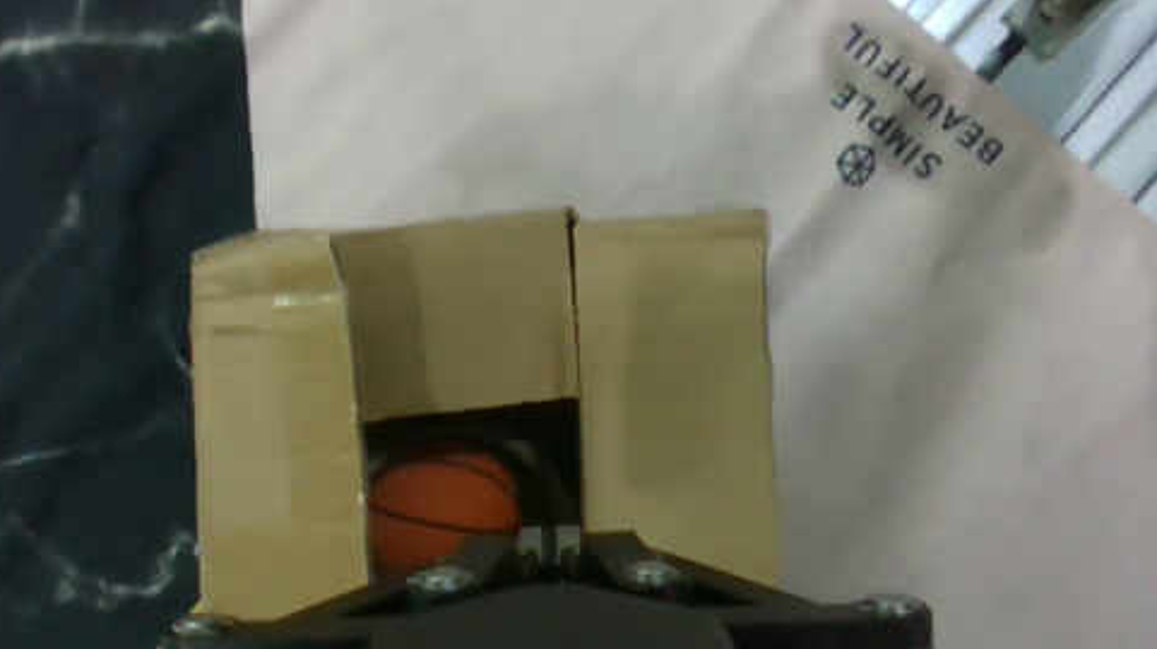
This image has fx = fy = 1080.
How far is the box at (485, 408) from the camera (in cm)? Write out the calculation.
True size ≈ 16.3 cm
Edges: (197, 429), (770, 389)
Size in pixels = √((770 − 197)² + (429 − 389)²) = 574 px
Depth = focal length × true size ÷ size in pixels = 1080 × 16.3 ÷ 574 = 30.7 cm
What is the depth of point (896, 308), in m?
0.459
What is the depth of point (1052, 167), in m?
0.463
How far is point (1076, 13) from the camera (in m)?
0.460
